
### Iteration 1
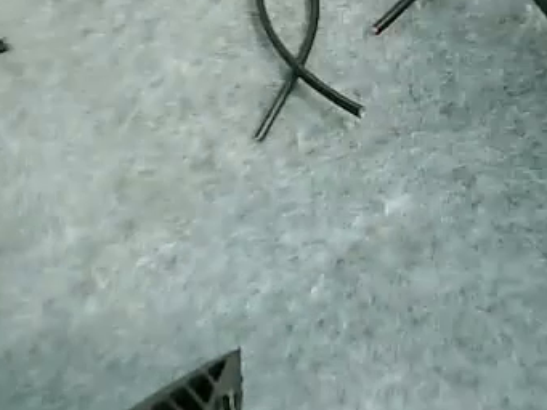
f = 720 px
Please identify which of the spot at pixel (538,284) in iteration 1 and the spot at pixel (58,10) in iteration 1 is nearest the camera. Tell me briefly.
Should be the spot at pixel (538,284) in iteration 1.


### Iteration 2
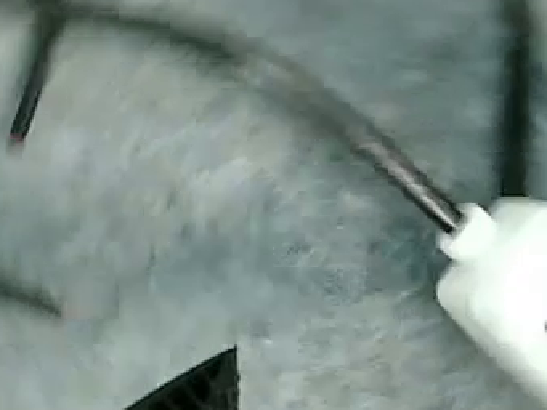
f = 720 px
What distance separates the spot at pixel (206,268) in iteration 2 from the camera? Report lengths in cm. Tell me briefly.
It's roughly 16 centimeters from the lens.

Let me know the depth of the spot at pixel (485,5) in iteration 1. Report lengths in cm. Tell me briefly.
27 centimeters.


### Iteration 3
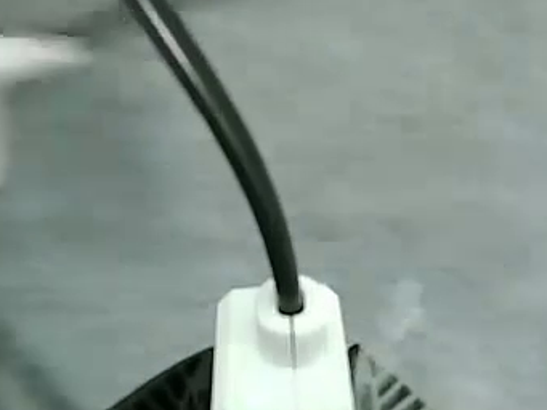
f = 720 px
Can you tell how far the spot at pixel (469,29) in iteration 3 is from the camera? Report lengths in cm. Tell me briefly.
20 centimeters or so.

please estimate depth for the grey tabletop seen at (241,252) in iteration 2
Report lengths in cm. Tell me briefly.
Roughly 16 centimeters.

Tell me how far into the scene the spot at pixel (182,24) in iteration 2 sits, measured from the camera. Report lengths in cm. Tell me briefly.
15 centimeters.

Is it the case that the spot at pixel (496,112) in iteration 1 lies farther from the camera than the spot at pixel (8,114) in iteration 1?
no

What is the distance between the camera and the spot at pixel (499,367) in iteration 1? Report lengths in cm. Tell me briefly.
Close to 23 centimeters.

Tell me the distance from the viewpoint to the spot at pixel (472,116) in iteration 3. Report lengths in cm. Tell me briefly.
Estimated at 20 centimeters.

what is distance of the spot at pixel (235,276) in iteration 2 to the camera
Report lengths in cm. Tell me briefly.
Around 16 centimeters.

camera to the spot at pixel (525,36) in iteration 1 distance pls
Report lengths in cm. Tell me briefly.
Its depth is about 26 centimeters.

